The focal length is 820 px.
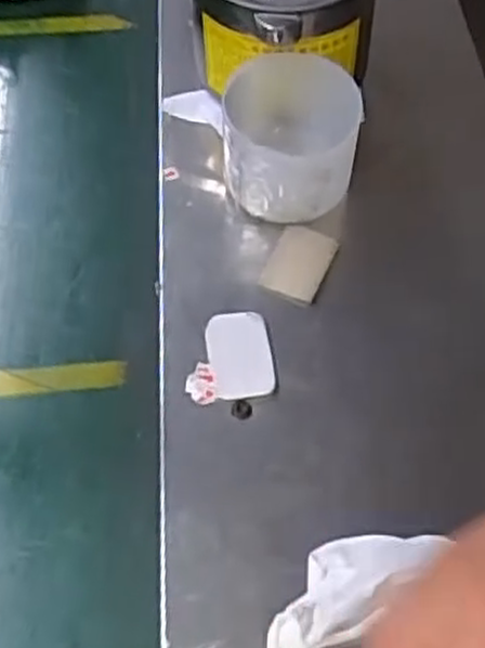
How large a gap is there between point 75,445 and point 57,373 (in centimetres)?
5.2

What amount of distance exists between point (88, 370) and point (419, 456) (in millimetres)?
222

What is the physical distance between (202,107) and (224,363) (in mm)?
216

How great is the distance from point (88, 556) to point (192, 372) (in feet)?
0.399

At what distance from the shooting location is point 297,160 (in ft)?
1.684

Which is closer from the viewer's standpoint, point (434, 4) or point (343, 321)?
point (343, 321)

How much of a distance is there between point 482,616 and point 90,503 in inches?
11.04

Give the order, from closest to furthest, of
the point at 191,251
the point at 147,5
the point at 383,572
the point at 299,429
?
1. the point at 383,572
2. the point at 299,429
3. the point at 191,251
4. the point at 147,5

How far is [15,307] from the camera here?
22.95 inches

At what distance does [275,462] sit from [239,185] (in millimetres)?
185

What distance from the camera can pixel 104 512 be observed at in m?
0.516

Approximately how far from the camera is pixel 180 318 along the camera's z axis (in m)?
0.541

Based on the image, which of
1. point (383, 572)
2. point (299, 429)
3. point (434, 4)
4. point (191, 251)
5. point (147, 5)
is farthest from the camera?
point (434, 4)

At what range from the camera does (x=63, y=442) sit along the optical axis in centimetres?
53.7

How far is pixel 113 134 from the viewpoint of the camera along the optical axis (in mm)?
680

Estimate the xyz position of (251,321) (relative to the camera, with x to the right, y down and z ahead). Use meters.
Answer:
(0.006, -0.002, 0.538)

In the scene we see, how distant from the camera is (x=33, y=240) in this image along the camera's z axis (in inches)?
24.25

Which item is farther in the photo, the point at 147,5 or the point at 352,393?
the point at 147,5

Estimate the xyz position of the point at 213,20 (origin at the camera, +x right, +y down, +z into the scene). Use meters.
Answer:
(-0.020, -0.207, 0.547)

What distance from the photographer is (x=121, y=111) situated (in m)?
0.693

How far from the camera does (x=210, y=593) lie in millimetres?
462

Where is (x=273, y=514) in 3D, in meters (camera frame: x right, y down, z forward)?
(0.018, 0.108, 0.487)

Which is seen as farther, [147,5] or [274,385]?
[147,5]
